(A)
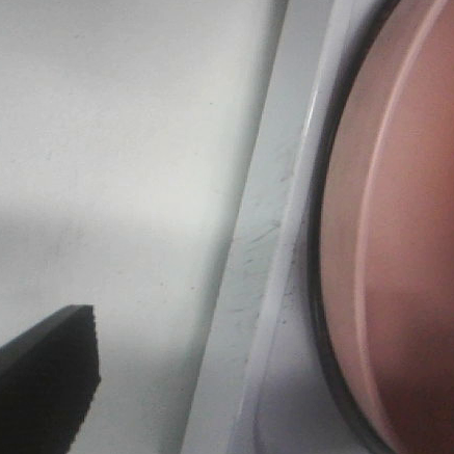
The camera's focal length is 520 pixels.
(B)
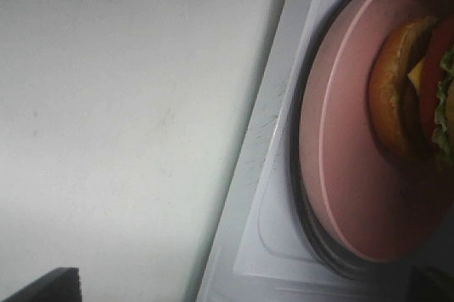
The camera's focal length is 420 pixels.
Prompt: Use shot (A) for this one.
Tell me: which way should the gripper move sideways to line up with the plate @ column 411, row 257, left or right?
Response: Right

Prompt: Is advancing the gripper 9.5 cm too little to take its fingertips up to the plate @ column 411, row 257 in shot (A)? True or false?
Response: False

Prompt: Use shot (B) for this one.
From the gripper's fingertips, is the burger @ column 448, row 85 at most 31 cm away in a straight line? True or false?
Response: True

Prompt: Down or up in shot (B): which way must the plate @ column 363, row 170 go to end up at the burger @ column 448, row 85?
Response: Up

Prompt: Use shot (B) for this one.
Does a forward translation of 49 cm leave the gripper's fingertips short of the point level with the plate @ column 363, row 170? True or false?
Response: False

